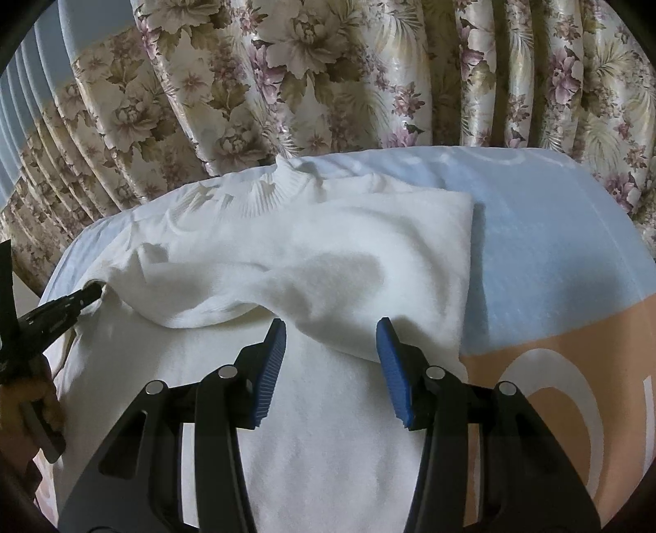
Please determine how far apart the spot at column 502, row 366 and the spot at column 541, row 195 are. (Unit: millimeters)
177 mm
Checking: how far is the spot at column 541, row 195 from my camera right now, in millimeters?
173 mm
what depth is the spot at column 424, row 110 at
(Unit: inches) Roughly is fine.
13 in
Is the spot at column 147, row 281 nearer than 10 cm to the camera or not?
No
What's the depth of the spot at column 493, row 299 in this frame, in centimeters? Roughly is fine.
13 cm
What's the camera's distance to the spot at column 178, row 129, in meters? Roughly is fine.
0.50 m
